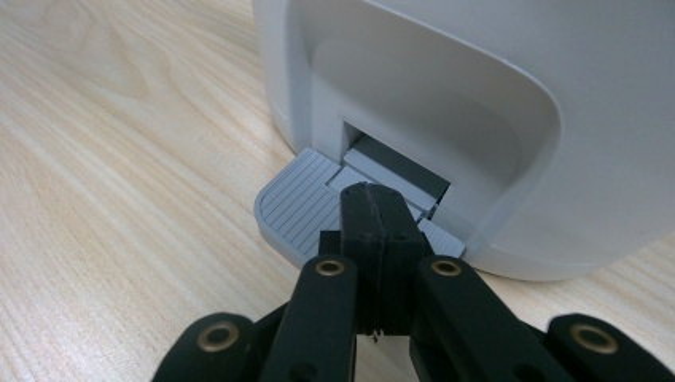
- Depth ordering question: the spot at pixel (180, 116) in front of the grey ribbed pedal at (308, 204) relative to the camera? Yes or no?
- no
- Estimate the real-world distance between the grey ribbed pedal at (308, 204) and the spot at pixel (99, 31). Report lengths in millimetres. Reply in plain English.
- The distance separating the grey ribbed pedal at (308, 204) and the spot at pixel (99, 31) is roughly 176 millimetres.
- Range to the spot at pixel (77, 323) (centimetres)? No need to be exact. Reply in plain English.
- The camera is separated from the spot at pixel (77, 323) by 10 centimetres.
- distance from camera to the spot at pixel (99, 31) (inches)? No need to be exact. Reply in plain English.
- From where the picture was taken, the spot at pixel (99, 31) is about 8 inches away.
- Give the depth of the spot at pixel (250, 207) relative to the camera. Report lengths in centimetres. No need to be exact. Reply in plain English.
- In camera coordinates, the spot at pixel (250, 207) has a depth of 13 centimetres.
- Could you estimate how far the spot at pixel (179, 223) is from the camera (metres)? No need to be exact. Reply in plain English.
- The z-distance from the camera to the spot at pixel (179, 223) is 0.13 metres.
